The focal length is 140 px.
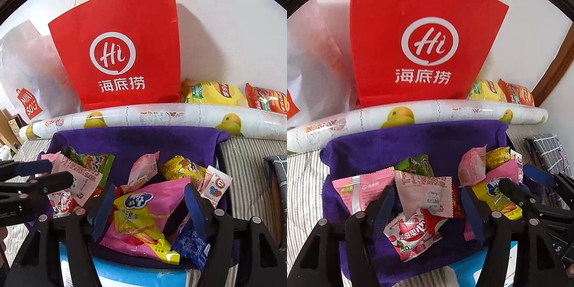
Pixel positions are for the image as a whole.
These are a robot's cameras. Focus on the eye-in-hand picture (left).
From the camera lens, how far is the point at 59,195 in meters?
0.181

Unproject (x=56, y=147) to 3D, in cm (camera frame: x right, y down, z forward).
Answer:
(-19.2, 0.7, 25.4)

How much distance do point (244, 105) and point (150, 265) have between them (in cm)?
34.9

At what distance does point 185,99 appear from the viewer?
10.30 inches

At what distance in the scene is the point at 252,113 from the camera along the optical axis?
18.9 centimetres

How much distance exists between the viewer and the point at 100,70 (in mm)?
221

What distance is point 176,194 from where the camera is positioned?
123mm

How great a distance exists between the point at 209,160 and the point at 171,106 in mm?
106

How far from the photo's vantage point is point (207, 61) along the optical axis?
0.879 feet

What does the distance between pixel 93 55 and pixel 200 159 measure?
10.17 inches

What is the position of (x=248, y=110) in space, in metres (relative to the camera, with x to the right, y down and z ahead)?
(0.197, -0.067, 0.193)

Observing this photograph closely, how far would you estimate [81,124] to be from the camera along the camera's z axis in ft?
0.830

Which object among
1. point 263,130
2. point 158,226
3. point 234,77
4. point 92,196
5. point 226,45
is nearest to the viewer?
point 158,226

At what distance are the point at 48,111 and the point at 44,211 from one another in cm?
23.4

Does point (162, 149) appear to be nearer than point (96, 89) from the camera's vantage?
Yes

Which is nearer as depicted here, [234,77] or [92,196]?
[92,196]

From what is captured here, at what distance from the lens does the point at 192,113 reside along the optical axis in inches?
8.31
